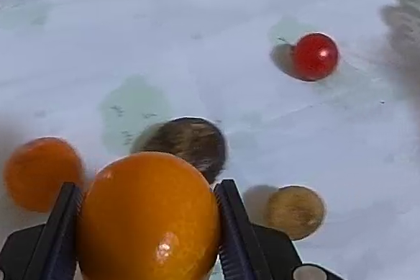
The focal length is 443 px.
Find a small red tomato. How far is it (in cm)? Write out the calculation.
Position in the image: (315, 57)
Edges: (314, 33), (314, 80)
Apparent size = 80 − 33 = 47 px
Physical size ≈ 2.8 cm
Depth = focal length × physical size ÷ apparent size = 443 × 2.8 ÷ 47 = 26.4 cm
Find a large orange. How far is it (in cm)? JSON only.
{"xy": [147, 235], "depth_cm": 9.4}
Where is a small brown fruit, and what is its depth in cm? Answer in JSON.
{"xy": [293, 211], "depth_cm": 17.8}
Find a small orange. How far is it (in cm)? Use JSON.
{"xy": [41, 172], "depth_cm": 19.9}
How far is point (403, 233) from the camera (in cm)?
17.8
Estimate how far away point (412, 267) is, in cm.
16.4
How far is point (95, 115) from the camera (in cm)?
26.2
